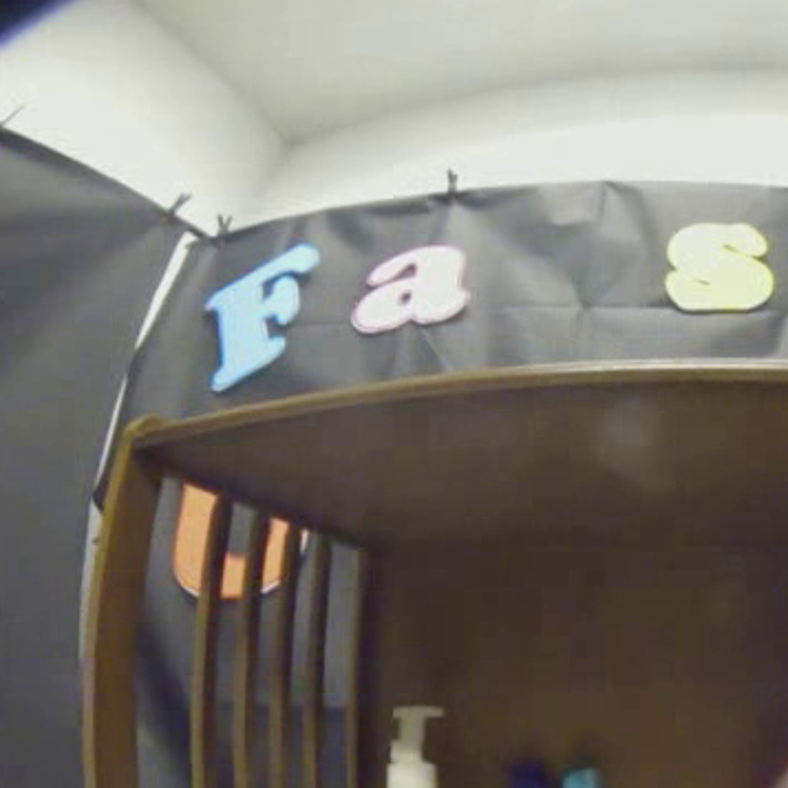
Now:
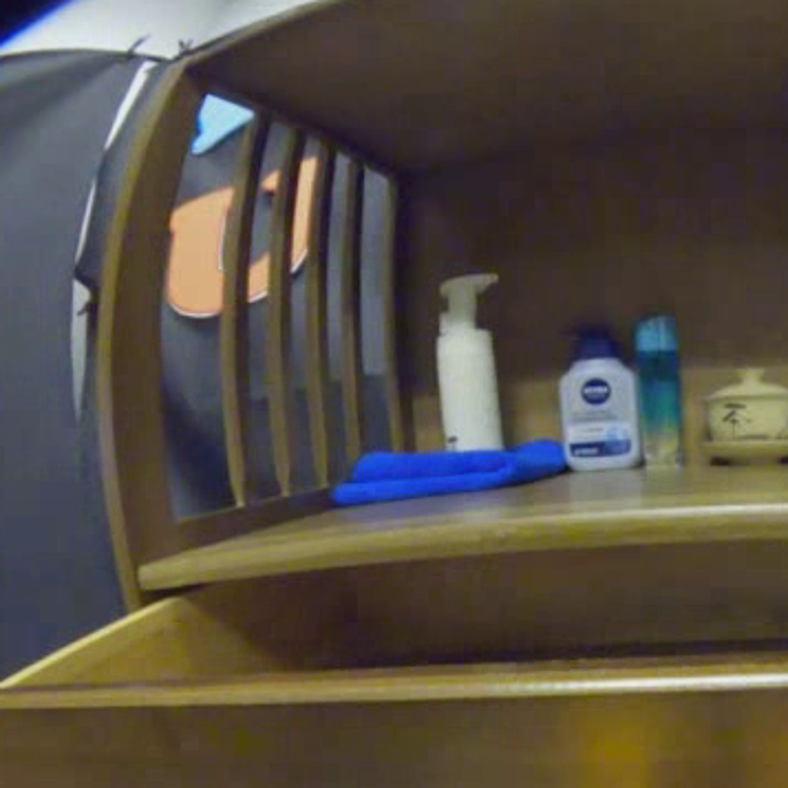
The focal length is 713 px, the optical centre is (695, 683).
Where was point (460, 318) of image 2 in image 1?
[409, 748]
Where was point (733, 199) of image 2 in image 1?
[668, 629]
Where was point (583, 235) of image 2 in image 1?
[528, 655]
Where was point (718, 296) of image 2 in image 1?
[644, 737]
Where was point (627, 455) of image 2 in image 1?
out of view
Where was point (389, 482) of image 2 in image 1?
out of view
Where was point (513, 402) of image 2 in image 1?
out of view
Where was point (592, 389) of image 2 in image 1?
out of view
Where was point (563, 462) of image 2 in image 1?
out of view
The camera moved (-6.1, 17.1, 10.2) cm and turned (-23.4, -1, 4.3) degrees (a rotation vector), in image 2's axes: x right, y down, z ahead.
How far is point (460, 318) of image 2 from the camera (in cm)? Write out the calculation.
Same point in image 1: (409, 748)
Lens distortion: too large to triangulate
Depth ≈ 47.2 cm
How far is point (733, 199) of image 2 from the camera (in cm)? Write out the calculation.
Same point in image 1: (668, 629)
Lens distortion: too large to triangulate
Depth ≈ 47.3 cm
